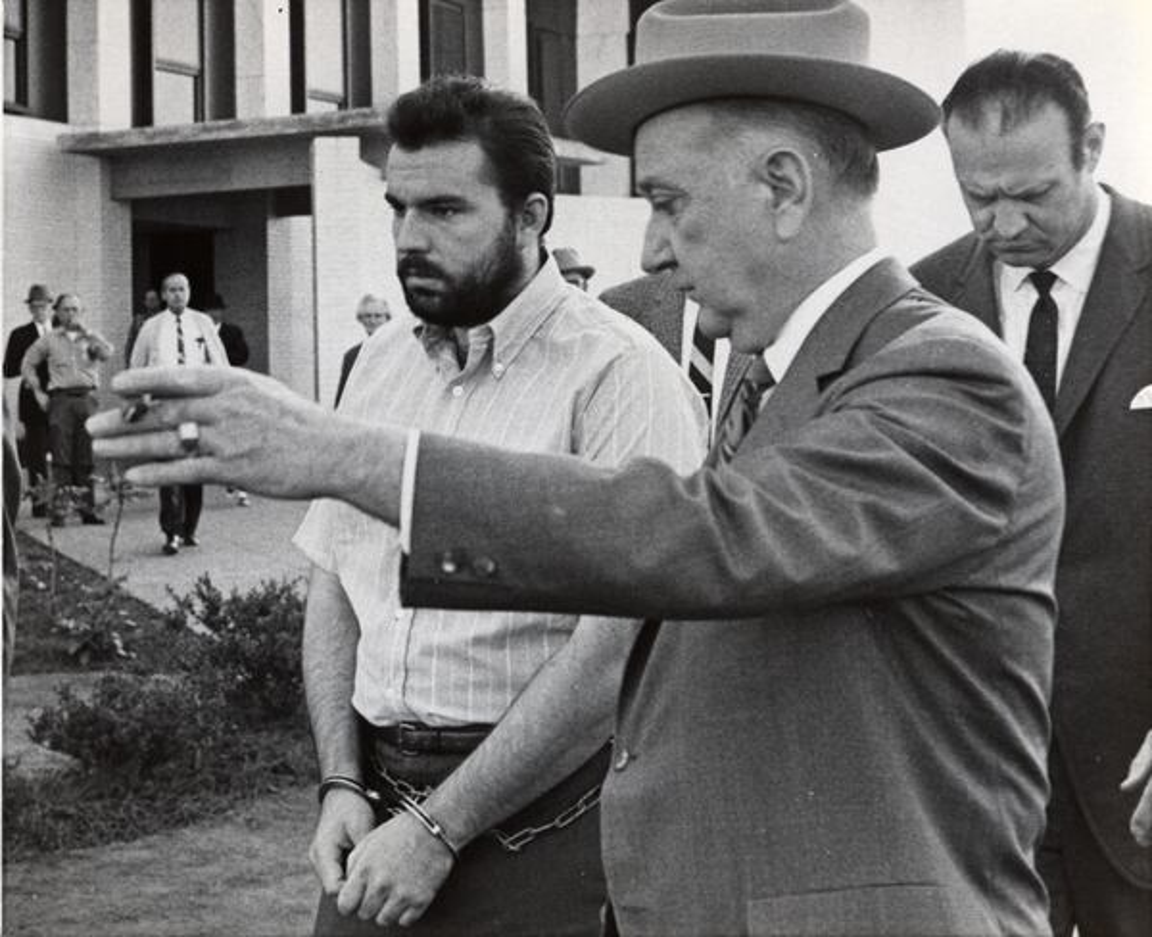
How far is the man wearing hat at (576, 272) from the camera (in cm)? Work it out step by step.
Edges: (553, 249), (589, 287)
Real span ≈ 23.7 cm
Span in pixels = √((589 − 553)² + (287 − 249)²) = 52 px
Focal length ≈ 1750 px
Depth = focal length × real span ÷ span in pixels = 1750 × 23.7 ÷ 52 = 797.6 cm
